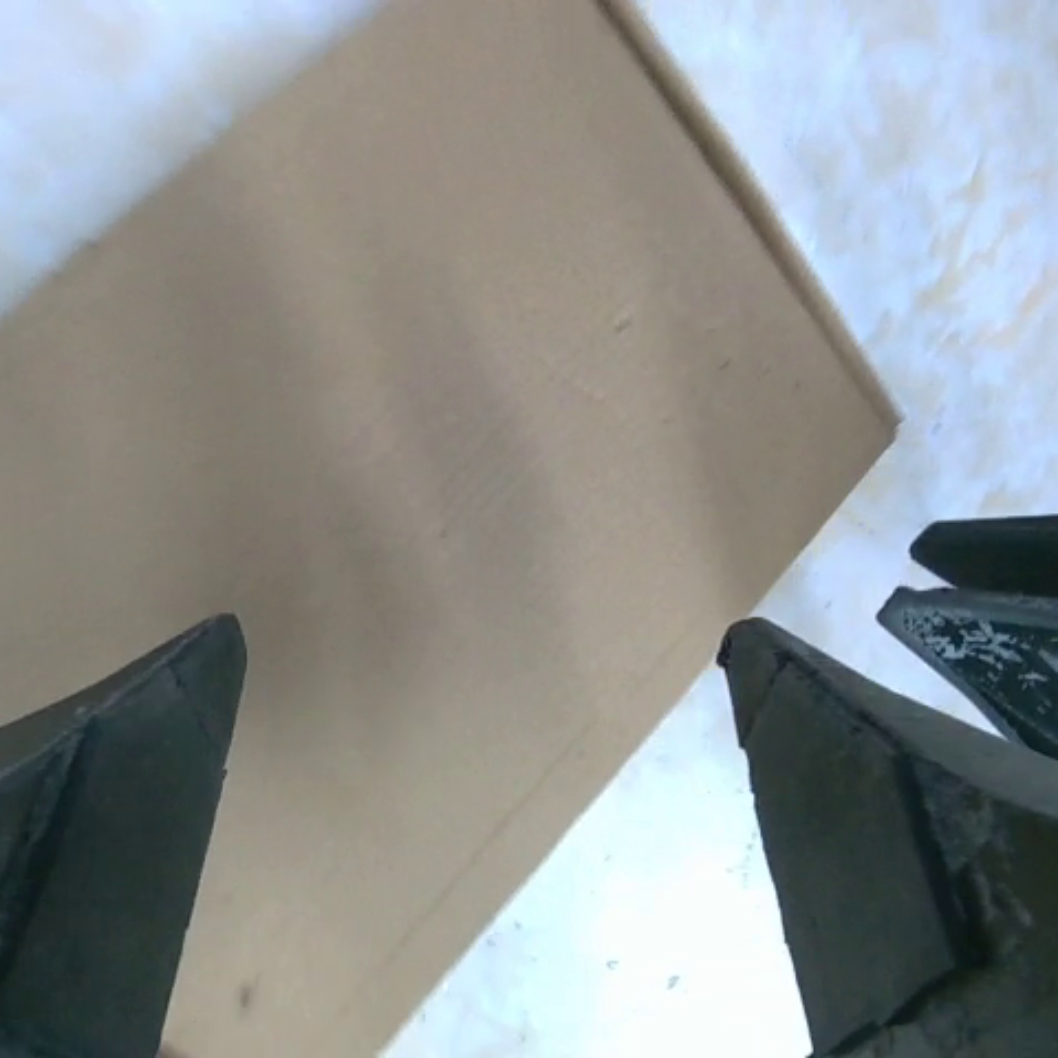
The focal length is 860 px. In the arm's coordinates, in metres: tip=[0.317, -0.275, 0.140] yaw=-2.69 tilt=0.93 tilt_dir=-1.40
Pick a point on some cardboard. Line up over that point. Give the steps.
Cardboard: pixel (450, 386)
Where the gripper would land: (414, 615)
Gap right in the image ≈ 0.008 m
Gap up in the image ≈ 0.054 m
Image right, in the arm's axes = (cos(yaw), sin(yaw)) = (cos(-2.69), sin(-2.69)) = (-0.900, -0.436)
Image up, in the arm's axes = (-sin(yaw), cos(yaw)) = (0.436, -0.900)
Move = gap right × image right + gap up × image up = 0.008 × (-0.900, -0.436) + 0.054 × (0.436, -0.900) = (0.016, -0.052) m
Goal = tip + move = (0.317, -0.275) + (0.016, -0.052) = (0.333, -0.327) m
Length of the move = √(0.016² + (-0.052)²) = 0.054 m
Lined up to begin with (within 0.02 m)? 0.054 ≥ 0.02, so no
